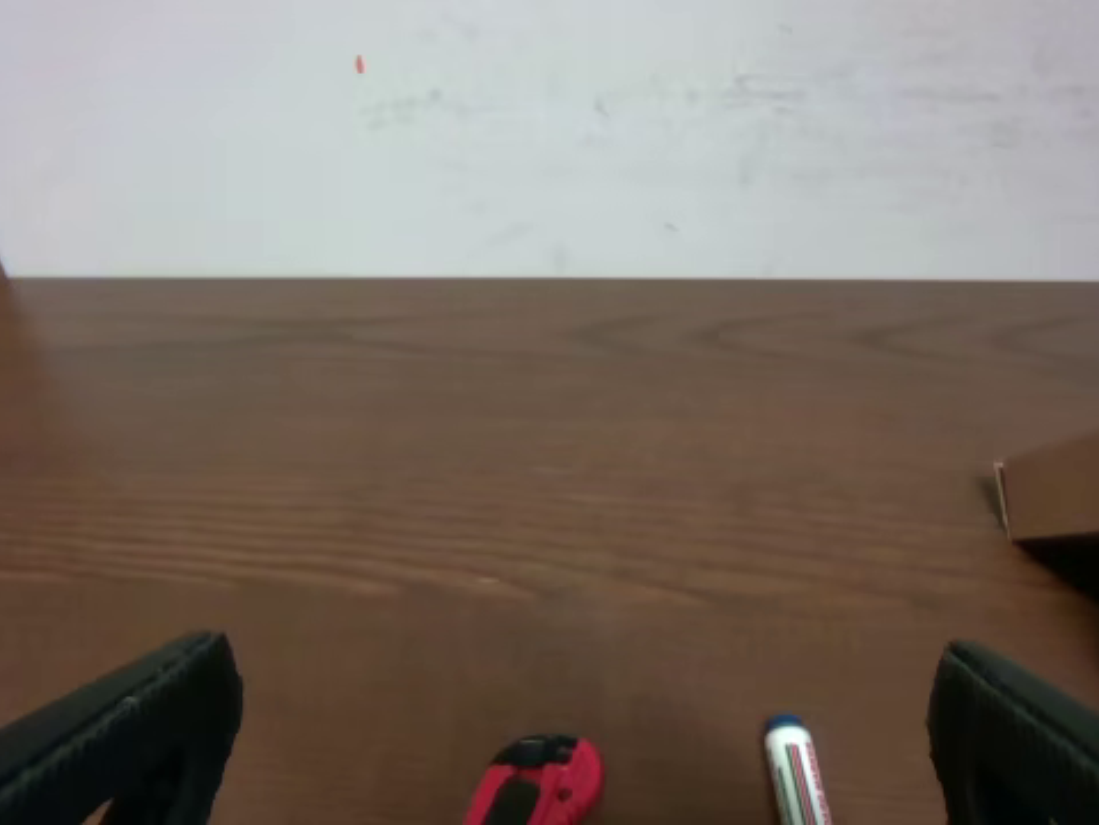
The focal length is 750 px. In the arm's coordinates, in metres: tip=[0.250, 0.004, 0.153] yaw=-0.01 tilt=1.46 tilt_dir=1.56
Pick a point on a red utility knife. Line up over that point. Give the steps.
Red utility knife: pixel (539, 789)
Spot straight below the gripper: below the image
Error right in the image ≈ -0.016 m
Error up in the image ≈ 0.075 m
Image right, in the arm's axes = (cos(yaw), sin(yaw)) = (cos(-0.01), sin(-0.01)) = (1.000, -0.010)
Image up, in the arm's axes = (-sin(yaw), cos(yaw)) = (0.010, 1.000)
Move = error right * image right + error up * image up = -0.016 * (1.000, -0.010) + 0.075 * (0.010, 1.000) = (-0.015, 0.075) m
Target = tip + move = (0.250, 0.004) + (-0.015, 0.075) = (0.235, 0.079) m
Distance to move = sqrt((-0.015)^2 + 0.075^2) = 0.076 m
Lined up already (within 0.02 m)? 0.076 >= 0.02, so no
